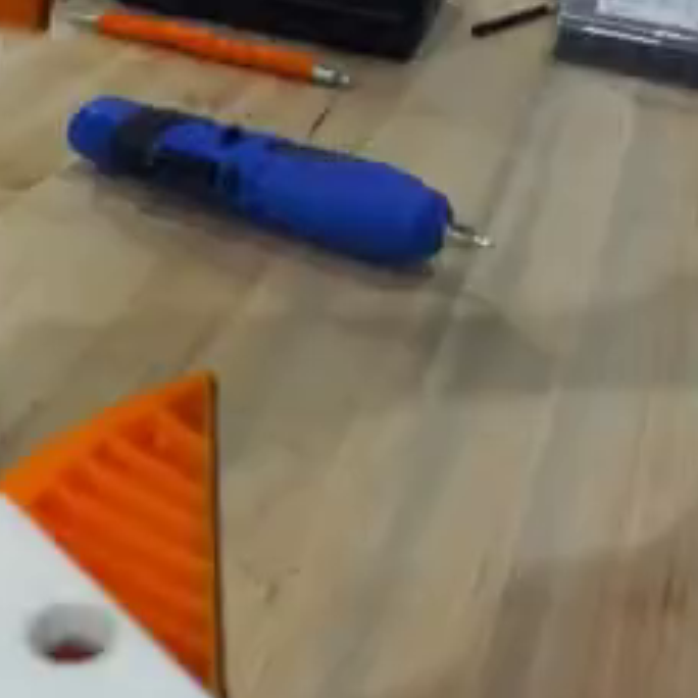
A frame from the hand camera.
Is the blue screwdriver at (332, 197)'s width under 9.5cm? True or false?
True
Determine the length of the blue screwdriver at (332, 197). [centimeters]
That's around 22.1cm.
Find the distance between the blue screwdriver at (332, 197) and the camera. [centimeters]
I'd say 53.2cm.
